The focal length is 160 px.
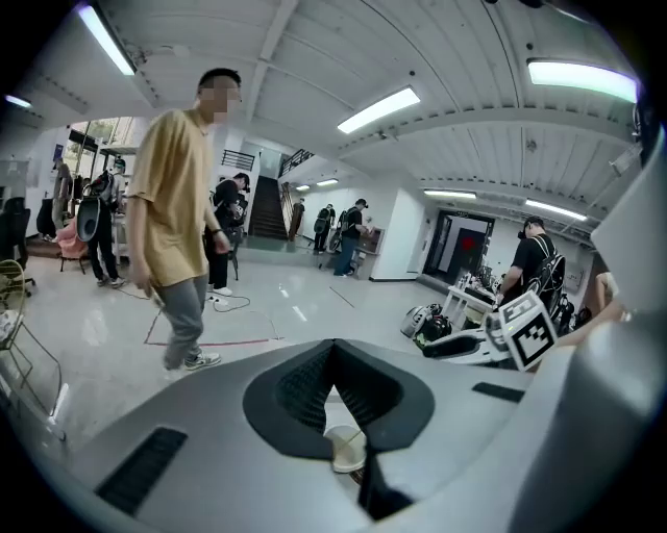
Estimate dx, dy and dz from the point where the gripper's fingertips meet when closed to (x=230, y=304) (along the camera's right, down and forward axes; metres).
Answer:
(-1.151, 0.415, 1.492)

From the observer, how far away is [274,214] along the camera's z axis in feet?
15.381

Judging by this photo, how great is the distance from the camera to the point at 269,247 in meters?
3.530

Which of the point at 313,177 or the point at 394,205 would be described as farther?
the point at 313,177

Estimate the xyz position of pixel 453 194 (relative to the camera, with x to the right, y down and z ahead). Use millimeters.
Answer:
(2526, -1431, 2542)

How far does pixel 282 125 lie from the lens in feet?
7.842

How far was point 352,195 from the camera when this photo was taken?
166.45 inches

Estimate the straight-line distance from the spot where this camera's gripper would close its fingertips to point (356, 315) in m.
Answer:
2.098

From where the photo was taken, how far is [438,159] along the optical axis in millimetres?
2276

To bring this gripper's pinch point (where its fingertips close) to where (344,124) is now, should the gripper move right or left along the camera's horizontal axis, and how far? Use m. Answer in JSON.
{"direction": "right", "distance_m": 0.177}

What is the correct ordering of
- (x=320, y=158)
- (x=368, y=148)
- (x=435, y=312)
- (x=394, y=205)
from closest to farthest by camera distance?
(x=435, y=312) < (x=368, y=148) < (x=394, y=205) < (x=320, y=158)

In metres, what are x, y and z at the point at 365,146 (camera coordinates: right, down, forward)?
(0.638, -2.136, 2.398)

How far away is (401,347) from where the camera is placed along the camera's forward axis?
1575mm

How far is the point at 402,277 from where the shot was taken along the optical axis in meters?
4.413

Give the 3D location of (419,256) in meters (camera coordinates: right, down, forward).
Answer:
(2.869, -0.241, 4.611)

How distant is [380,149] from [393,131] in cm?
72.5

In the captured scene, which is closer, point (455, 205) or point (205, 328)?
point (205, 328)

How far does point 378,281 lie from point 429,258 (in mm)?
2500

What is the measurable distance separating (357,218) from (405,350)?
98.83 inches

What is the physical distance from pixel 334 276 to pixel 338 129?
297.4cm

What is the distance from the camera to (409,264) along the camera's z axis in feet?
14.407

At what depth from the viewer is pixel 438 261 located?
16.667 feet

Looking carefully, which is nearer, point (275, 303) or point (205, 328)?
point (205, 328)

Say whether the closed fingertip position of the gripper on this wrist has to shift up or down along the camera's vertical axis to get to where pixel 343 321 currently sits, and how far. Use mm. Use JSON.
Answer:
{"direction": "down", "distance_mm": 662}

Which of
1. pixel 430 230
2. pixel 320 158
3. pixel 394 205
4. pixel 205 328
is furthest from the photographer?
pixel 430 230

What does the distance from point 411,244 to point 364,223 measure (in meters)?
1.506

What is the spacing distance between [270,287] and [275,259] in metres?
1.225
